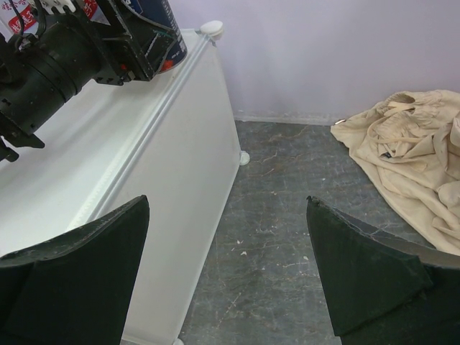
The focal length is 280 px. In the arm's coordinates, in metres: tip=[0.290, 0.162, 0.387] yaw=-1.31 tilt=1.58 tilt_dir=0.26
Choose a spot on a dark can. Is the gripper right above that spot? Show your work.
Dark can: pixel (157, 11)
Where the gripper would land: (273, 336)
Error right in the picture ≈ -0.080 m
Error up in the picture ≈ 0.266 m
Picture right, in the arm's axes = (cos(yaw), sin(yaw)) = (cos(-1.31), sin(-1.31)) = (0.258, -0.966)
Picture up, in the arm's axes = (-sin(yaw), cos(yaw)) = (0.966, 0.258)
Move = error right · picture right + error up · picture up = -0.080 · (0.258, -0.966) + 0.266 · (0.966, 0.258) = (0.236, 0.146) m
New position = tip + move = (0.290, 0.162) + (0.236, 0.146) = (0.526, 0.308) m
Length of the move = √(0.236² + 0.146²) = 0.278 m
Lined up (within 0.02 m)? 0.278 ≥ 0.02, so no
